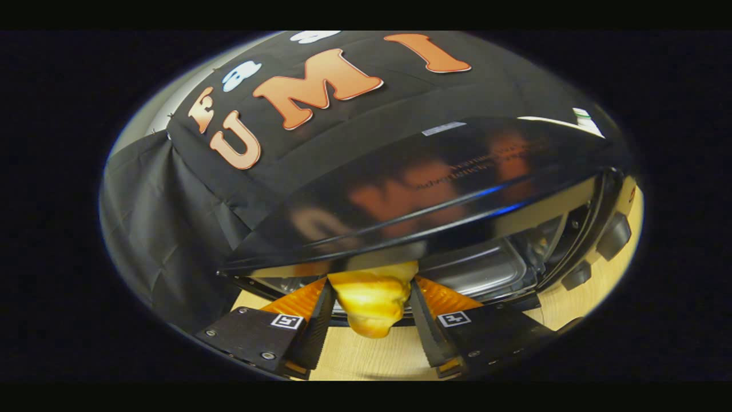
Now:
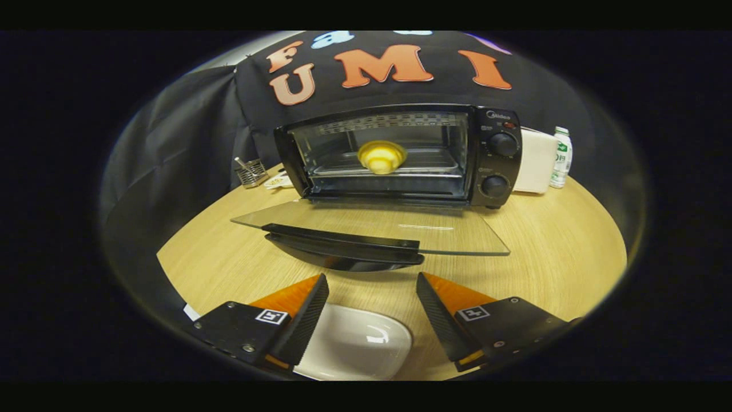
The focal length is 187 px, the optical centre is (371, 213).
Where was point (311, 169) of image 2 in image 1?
hidden
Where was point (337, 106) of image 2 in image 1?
[298, 157]
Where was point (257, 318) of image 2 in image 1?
on the gripper
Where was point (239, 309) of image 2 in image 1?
on the gripper
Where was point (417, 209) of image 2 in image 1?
hidden
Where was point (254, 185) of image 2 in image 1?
hidden
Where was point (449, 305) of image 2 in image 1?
on the gripper
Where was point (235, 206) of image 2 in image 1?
hidden
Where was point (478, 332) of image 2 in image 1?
on the gripper
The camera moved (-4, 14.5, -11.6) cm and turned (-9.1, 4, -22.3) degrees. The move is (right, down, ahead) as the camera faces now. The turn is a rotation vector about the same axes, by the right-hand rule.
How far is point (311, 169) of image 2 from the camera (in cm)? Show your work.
In image 1: hidden, so can't triangulate
Estimated depth ≈ 31.8 cm
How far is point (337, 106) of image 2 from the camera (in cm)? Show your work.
In image 1: (298, 157)
Lens distortion: too large to triangulate
Estimated depth ≈ 78.6 cm
